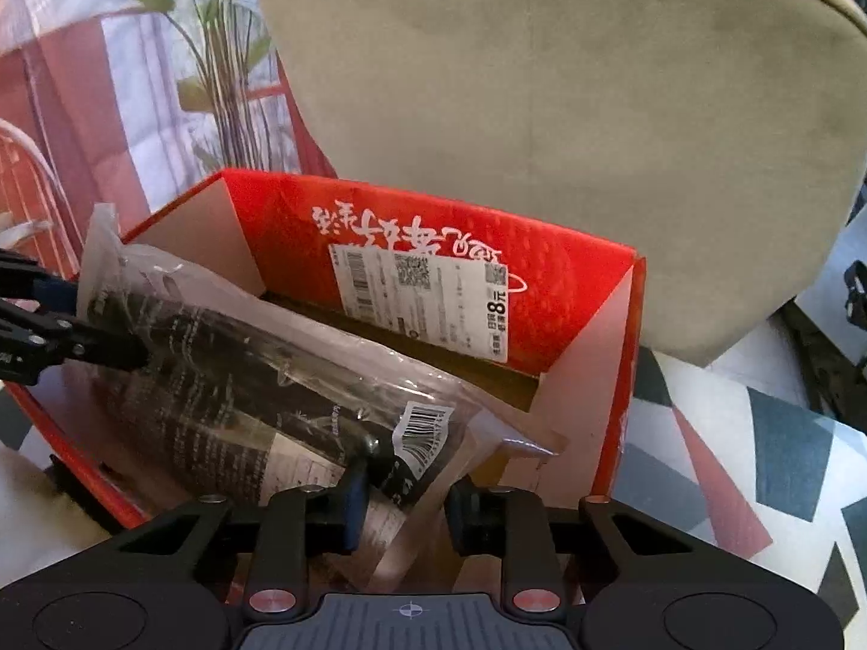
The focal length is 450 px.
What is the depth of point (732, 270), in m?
0.244
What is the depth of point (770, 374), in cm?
83.6
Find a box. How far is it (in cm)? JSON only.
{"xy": [538, 306], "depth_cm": 25.8}
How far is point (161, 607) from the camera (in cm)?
5.0
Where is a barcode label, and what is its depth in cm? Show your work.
Pixel: (418, 436)
Endpoints: (406, 462), (435, 405)
Size in pixels = √((435 - 406)² + (462 - 405)²) = 64 px
True size ≈ 1.9 cm
Depth = focal length · true size / size in pixels = 450 · 1.9 / 64 = 13.4 cm
